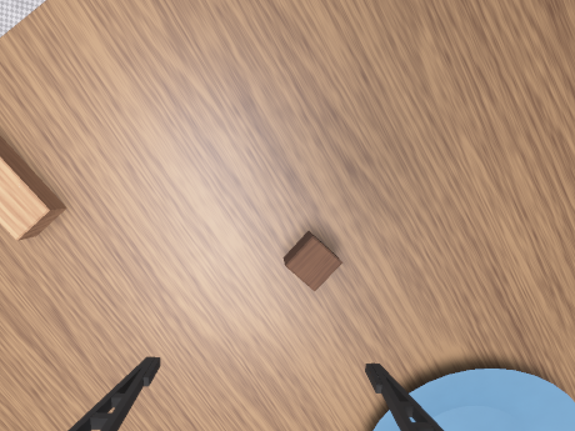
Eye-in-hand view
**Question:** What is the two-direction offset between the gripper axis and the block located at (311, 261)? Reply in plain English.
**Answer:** About 3.5cm to the right and 1.8cm up.

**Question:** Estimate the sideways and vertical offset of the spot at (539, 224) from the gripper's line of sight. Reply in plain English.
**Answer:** Translate 22.3cm to the right and 4.2cm up.

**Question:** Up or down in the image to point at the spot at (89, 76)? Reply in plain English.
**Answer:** I'd say up.

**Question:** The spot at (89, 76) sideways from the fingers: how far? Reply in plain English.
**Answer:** 13.3cm to the left, roughly.

